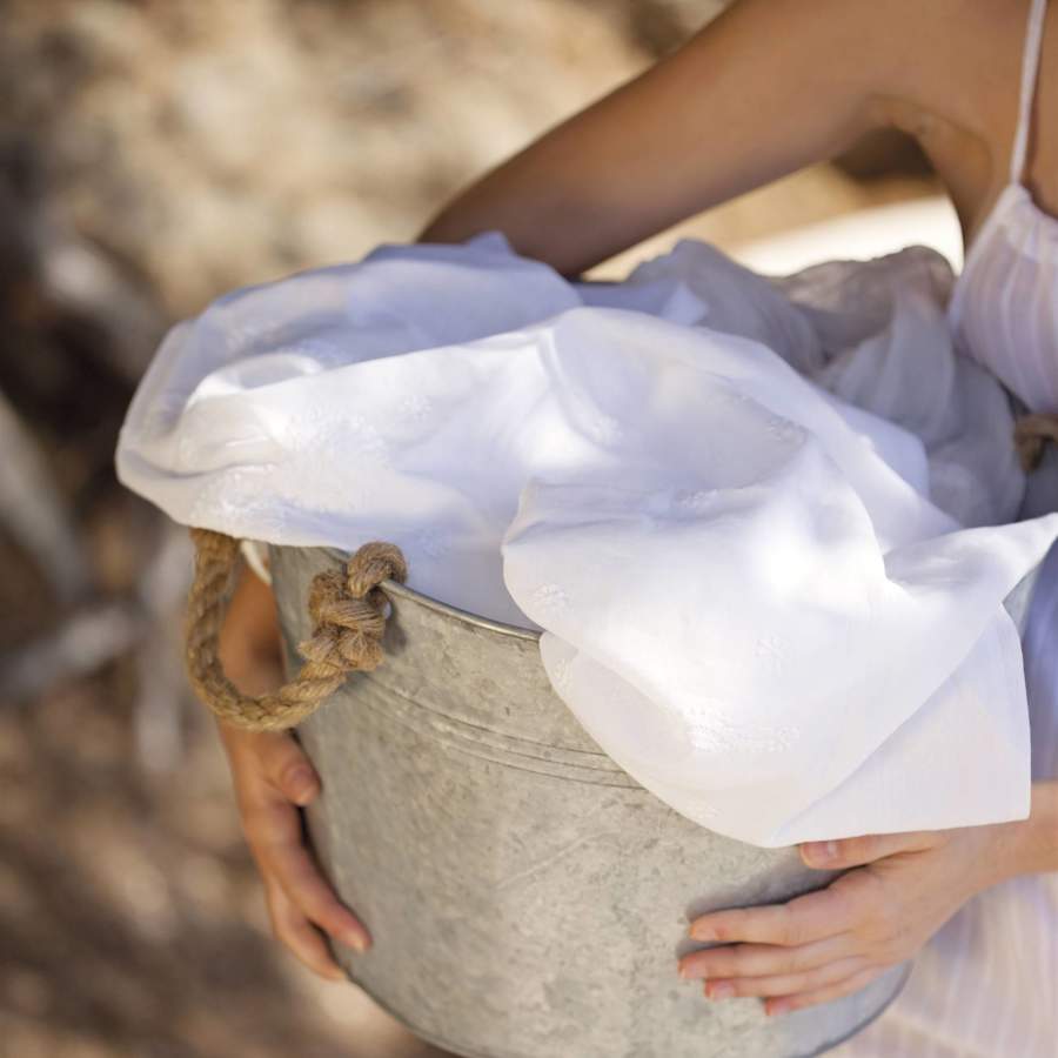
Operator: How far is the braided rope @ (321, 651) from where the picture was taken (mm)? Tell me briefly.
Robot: The braided rope @ (321, 651) sits about 1058mm away.
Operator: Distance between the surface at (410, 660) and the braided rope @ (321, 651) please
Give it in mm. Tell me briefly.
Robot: It comes to 45mm.
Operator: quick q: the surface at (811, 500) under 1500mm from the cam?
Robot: Yes.
